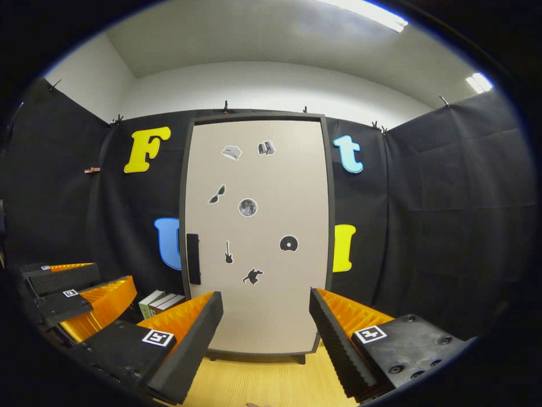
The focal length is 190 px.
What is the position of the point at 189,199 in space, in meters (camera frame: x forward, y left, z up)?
(0.423, 0.201, 0.011)

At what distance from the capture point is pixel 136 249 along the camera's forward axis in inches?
31.08

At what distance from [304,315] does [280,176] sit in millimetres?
398

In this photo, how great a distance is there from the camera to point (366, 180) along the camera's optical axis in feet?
3.11

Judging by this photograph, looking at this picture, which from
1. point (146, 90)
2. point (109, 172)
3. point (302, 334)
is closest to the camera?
point (302, 334)

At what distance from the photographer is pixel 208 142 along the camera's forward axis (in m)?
0.44

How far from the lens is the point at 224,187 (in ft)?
1.40

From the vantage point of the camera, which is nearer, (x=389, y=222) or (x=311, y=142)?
(x=311, y=142)

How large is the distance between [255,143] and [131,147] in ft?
2.99

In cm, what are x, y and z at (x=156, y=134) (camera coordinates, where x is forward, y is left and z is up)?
(86.1, 66.4, 46.5)

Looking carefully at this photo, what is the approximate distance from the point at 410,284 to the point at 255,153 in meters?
1.08

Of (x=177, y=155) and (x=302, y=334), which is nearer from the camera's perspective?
(x=302, y=334)

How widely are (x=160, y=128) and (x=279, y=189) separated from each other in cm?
93.1

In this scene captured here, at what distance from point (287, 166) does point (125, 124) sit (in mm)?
1197

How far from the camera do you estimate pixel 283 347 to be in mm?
369

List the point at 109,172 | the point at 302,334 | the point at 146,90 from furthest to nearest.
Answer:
1. the point at 146,90
2. the point at 109,172
3. the point at 302,334

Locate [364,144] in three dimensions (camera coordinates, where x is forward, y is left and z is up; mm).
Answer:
(981, -580, 413)

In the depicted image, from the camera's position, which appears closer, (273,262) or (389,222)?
(273,262)

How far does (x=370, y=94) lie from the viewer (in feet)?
3.56

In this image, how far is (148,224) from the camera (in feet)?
2.69

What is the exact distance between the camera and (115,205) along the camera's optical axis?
2.567ft

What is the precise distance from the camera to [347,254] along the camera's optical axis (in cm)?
90.8

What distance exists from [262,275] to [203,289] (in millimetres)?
156
